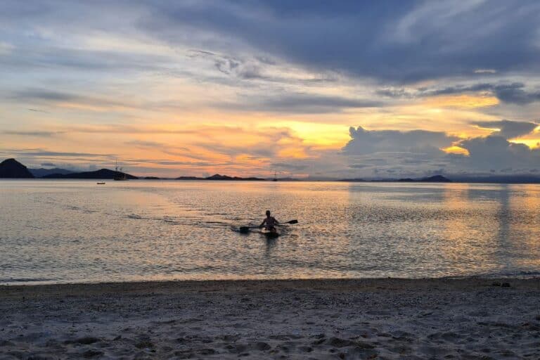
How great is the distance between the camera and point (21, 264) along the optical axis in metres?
21.6

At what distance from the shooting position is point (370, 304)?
12.4 m

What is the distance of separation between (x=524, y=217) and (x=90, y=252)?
2069 inches

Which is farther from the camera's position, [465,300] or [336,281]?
[336,281]

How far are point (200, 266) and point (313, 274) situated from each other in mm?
5980

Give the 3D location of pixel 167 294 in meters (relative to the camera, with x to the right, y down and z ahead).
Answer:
(-3.47, 3.87, 14.38)

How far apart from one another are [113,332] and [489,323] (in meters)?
8.44

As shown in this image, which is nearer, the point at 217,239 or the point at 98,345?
the point at 98,345

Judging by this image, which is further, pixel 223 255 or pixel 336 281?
pixel 223 255

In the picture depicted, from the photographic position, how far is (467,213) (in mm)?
61656

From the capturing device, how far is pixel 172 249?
27.5 m

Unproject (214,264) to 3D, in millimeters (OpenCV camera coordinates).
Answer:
(-2954, 4477, 22438)

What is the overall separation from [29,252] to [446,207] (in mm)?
68444

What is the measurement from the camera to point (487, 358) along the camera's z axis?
297 inches

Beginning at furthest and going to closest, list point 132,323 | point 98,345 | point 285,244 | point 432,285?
1. point 285,244
2. point 432,285
3. point 132,323
4. point 98,345

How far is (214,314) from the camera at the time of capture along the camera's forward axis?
36.4 ft

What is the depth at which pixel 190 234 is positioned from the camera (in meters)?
35.0

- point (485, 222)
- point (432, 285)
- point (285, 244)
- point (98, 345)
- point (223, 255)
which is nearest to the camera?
point (98, 345)

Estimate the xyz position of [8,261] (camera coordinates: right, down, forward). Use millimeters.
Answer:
(-13743, 4298, 22281)

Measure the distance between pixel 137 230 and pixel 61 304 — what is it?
26303 mm

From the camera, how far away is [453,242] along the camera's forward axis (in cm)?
3186

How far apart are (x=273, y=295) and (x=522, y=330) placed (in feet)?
23.3

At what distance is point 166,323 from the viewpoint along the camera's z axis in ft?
32.6
